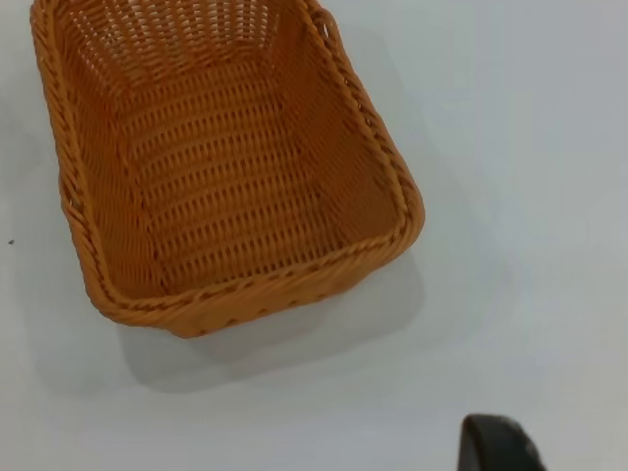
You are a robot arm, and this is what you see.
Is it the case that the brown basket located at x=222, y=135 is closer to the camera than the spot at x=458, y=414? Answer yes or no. no
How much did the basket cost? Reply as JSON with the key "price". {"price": "can't tell from the photo"}
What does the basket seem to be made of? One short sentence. It seems to be made of wicker or a plastic imitation of it.
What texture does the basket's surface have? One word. Woven
